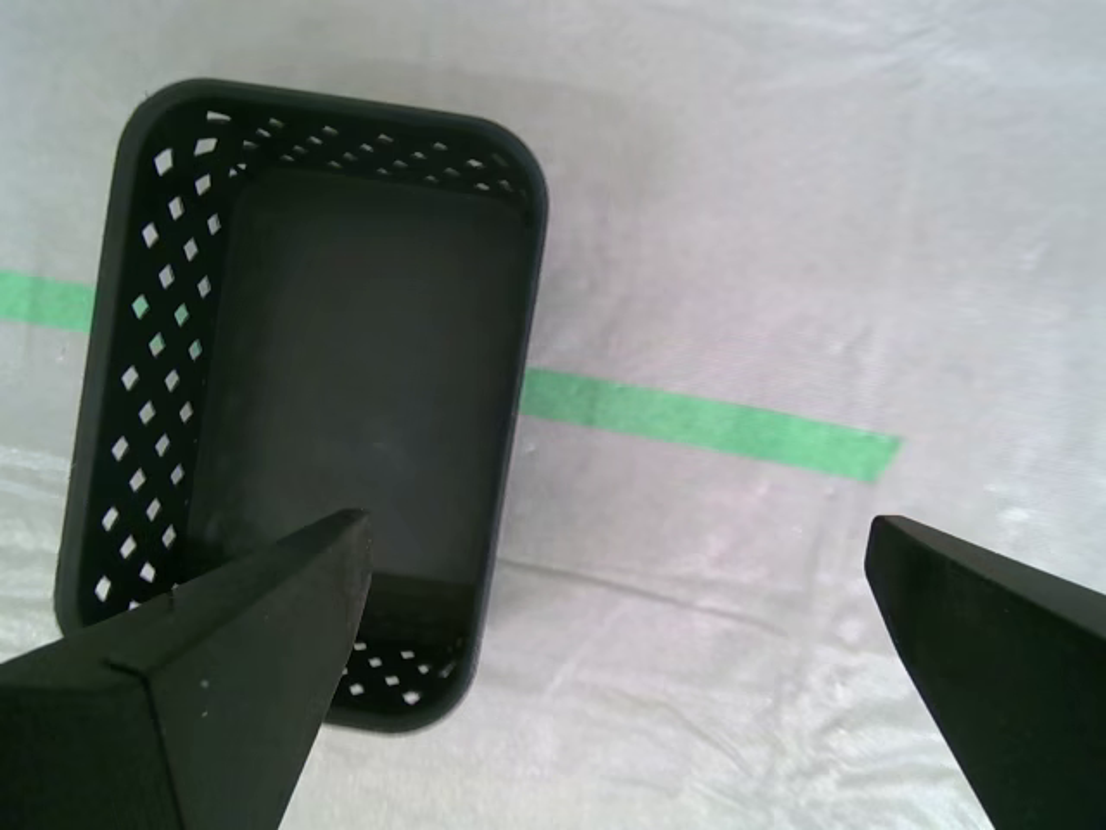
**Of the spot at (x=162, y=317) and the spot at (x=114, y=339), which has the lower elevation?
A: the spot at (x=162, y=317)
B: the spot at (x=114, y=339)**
A: the spot at (x=162, y=317)

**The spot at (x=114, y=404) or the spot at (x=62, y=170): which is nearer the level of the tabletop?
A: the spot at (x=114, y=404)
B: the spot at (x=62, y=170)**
B: the spot at (x=62, y=170)

